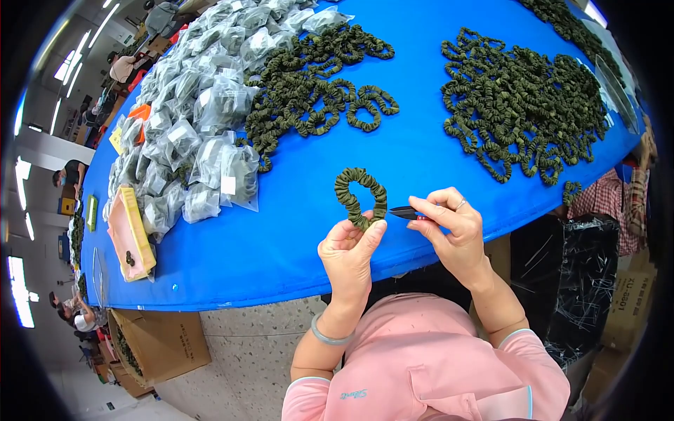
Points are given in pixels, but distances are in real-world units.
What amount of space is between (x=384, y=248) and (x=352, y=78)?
0.36 metres

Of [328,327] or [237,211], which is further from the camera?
[237,211]

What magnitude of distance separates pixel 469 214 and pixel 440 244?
4.9 centimetres

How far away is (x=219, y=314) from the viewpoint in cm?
128.2

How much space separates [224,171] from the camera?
38.4 centimetres

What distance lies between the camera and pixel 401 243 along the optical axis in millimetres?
338

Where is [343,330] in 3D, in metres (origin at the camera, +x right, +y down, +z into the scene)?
(0.011, 0.167, 0.276)

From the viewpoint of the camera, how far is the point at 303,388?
0.744 feet

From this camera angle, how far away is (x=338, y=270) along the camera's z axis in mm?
251

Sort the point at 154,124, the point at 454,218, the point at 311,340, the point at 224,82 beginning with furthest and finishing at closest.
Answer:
the point at 154,124
the point at 224,82
the point at 311,340
the point at 454,218

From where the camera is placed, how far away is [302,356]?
307 mm

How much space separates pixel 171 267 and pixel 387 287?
0.60m

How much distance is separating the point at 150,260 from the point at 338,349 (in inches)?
20.43

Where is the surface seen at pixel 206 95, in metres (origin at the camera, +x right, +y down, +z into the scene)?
(-0.308, -0.282, 0.388)

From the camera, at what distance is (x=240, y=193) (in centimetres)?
38.0

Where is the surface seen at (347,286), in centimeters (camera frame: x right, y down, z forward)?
(1.4, 8.6, 24.4)

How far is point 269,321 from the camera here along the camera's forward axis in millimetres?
1173

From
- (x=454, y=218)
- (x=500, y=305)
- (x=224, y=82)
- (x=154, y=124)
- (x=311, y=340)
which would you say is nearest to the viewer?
(x=454, y=218)

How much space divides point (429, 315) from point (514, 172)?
31.2 cm

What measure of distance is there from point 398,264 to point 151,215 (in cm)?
58.9

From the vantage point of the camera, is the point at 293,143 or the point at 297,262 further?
the point at 293,143

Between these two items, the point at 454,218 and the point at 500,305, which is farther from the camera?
the point at 500,305

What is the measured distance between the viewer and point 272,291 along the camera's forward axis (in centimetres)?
37.9
